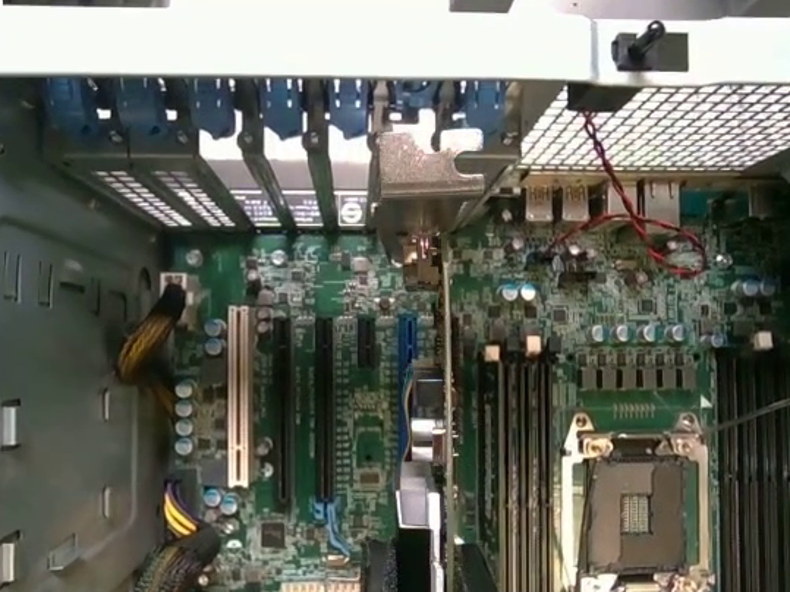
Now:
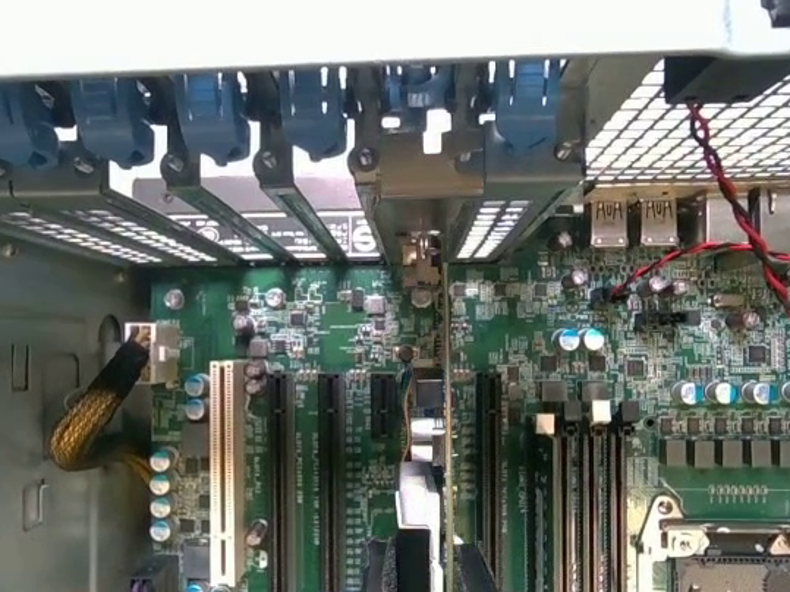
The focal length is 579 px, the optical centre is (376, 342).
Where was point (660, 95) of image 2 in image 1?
[567, 107]
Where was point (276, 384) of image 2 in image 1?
[281, 326]
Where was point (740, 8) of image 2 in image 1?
[602, 59]
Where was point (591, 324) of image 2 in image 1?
[526, 281]
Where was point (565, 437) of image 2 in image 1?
[507, 366]
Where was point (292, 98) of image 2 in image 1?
[337, 97]
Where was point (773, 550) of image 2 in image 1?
[658, 451]
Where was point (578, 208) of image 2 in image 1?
[516, 190]
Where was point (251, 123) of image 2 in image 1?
[303, 112]
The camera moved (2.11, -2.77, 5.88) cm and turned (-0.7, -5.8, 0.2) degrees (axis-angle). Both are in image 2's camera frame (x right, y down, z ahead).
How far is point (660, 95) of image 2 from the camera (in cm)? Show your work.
Match in image 1: (567, 107)
Lens distortion: small
Corrected for the turn = (567, 107) rotated by (0.7, 5.8, -0.2) degrees = (635, 88)
Disparity in x = 635 − 660 = -25 px
Pixels from centre = 635 − 376 = 259 px
Depth = (focal length × move right − pixels from centre × move ahead) / disparity = (579 × 2.11 − 259 × 5.88) / (-25) = (1221.69 − 1522.92) / (-25) = -301.23 / (-25) = 12.0 cm
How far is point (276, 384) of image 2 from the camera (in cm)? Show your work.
Match in image 1: (281, 326)
Lens distortion: small
Corrected for the turn = (281, 326) rotated by (0.7, 5.8, -0.2) degrees = (340, 319)
Disparity in y = 319 − 384 = -65 px
Pixels from centre = 319 − 342 = -23 px
Depth = (focal length × move down − pixels from centre × move ahead) / disparity = (579 × (-2.77) − (-23) × 5.88) / (-65) = (-1603.83 − (-135.24)) / (-65) = -1468.59 / (-65) = 22.6 cm
